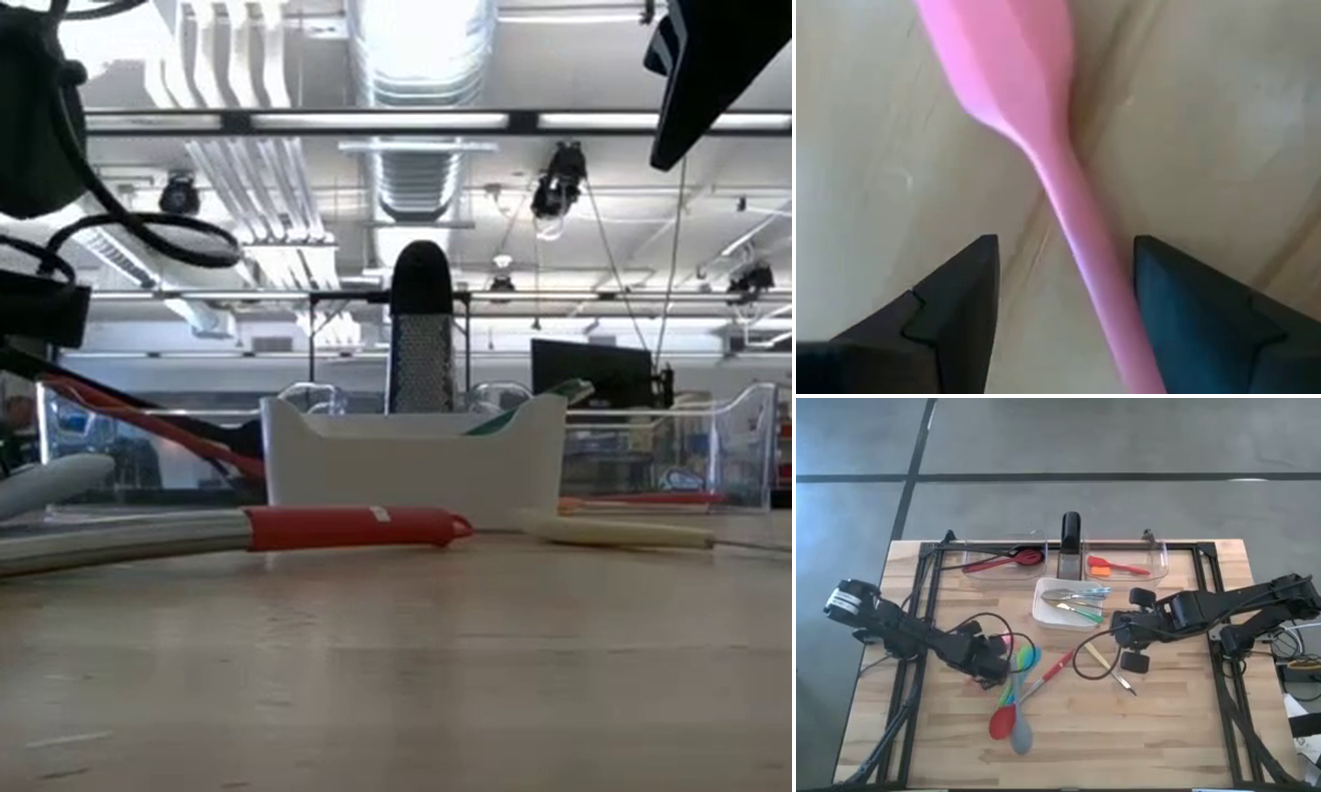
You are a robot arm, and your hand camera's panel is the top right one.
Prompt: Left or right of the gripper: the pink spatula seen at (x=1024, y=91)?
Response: Left

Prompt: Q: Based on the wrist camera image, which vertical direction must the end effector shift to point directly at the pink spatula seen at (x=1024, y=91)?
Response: Up

